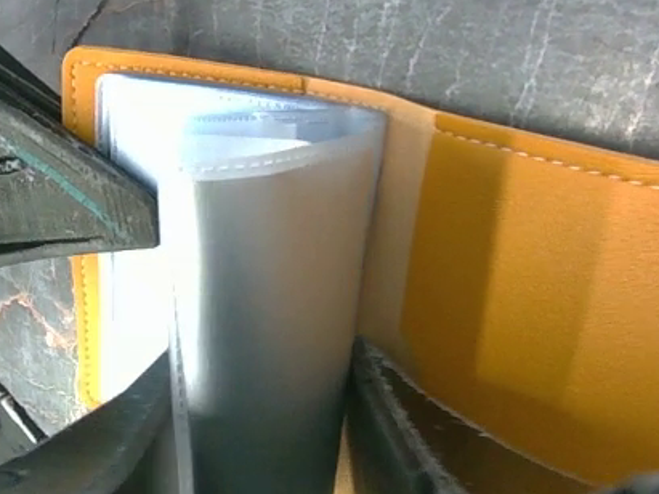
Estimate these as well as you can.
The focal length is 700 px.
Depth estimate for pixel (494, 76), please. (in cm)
About 12.8 centimeters from the camera.
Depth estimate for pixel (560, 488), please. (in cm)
About 7.4 centimeters from the camera.
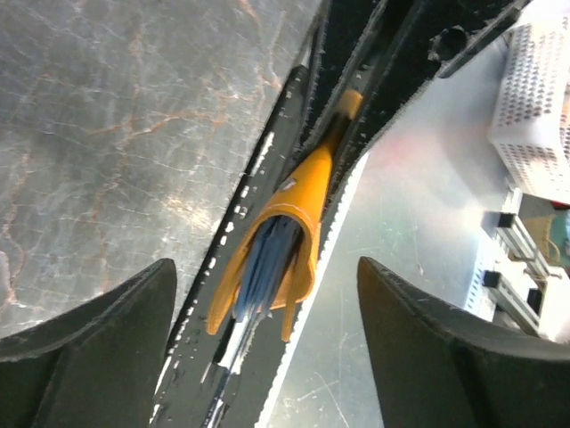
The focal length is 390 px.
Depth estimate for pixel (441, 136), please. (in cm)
About 55.0 centimeters from the camera.
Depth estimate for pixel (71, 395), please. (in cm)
About 6.5 centimeters from the camera.
